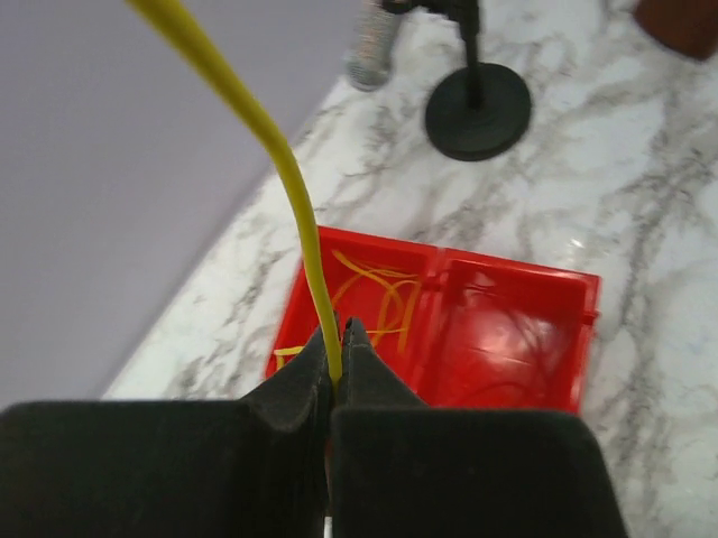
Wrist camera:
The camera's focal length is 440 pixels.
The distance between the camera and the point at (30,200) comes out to 34.0 centimeters.
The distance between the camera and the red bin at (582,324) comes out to 31.4 centimeters.
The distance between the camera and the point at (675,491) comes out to 33.3 centimeters.
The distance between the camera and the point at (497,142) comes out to 44.2 centimeters.
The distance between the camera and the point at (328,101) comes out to 53.8 centimeters.
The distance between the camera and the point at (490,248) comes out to 42.8 centimeters.
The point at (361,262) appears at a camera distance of 42.3 centimeters.
